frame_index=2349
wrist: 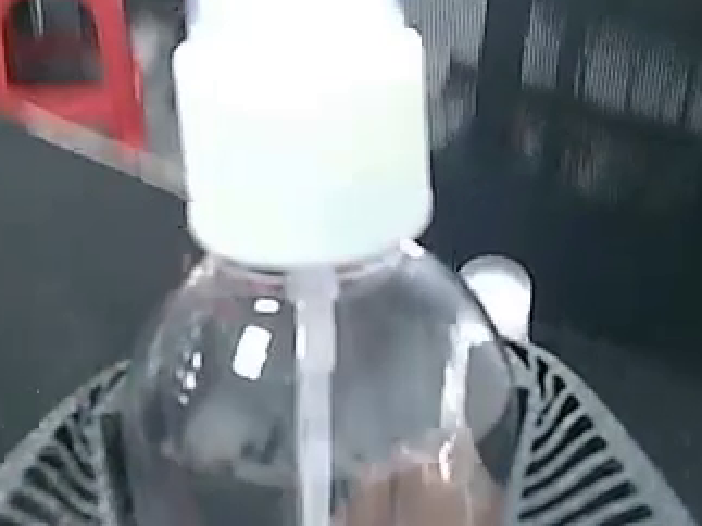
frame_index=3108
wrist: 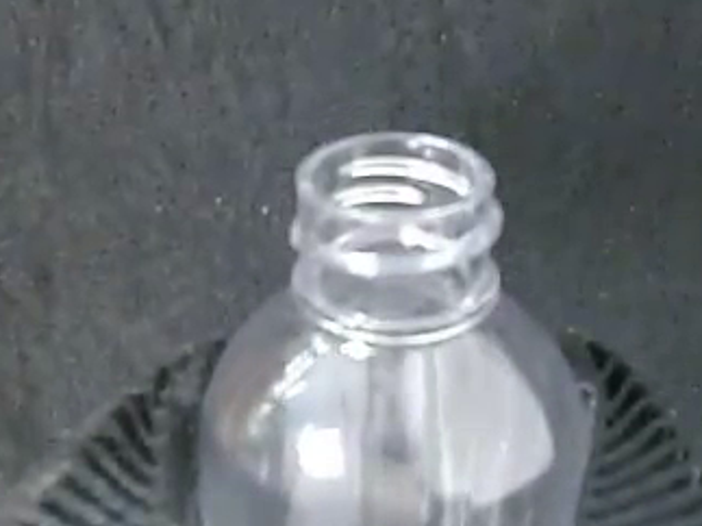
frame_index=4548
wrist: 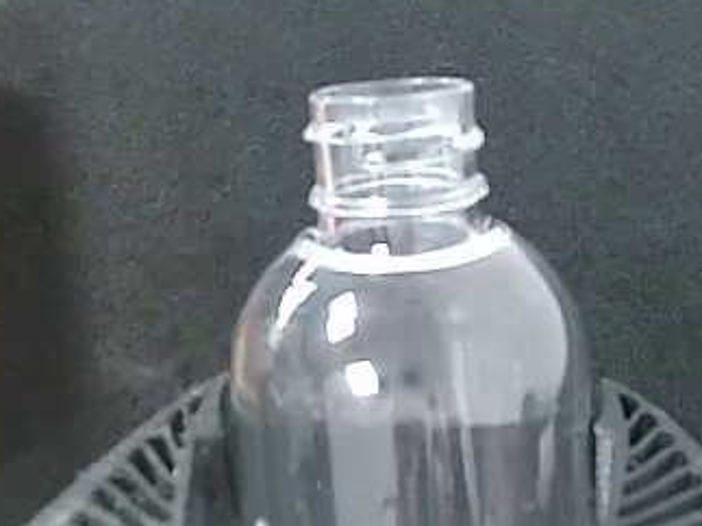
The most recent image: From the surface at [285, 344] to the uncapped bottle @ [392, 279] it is 14 mm.
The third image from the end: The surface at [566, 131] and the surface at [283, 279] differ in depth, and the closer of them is the surface at [283, 279].
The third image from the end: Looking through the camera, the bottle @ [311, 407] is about 100 mm away.
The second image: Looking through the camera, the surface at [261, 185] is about 181 mm away.
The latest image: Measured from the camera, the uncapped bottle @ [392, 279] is 108 mm away.
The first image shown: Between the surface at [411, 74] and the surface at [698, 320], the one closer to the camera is the surface at [411, 74].
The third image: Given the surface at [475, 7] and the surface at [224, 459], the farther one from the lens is the surface at [475, 7].
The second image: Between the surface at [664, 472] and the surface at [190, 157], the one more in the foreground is the surface at [664, 472].
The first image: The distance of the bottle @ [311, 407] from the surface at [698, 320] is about 631 mm.
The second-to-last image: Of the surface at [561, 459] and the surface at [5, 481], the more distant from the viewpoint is the surface at [5, 481].
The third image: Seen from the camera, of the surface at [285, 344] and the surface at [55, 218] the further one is the surface at [55, 218].
